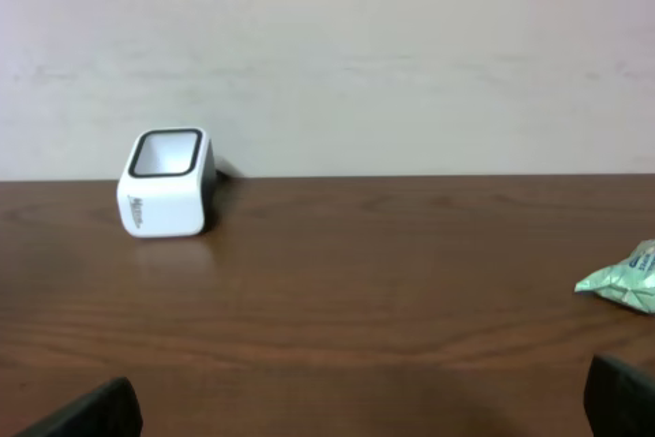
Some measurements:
In this image, the teal packet at pixel [646, 280] sits on the gripper's right.
To be level with the teal packet at pixel [646, 280], the gripper must still advance 232 mm.
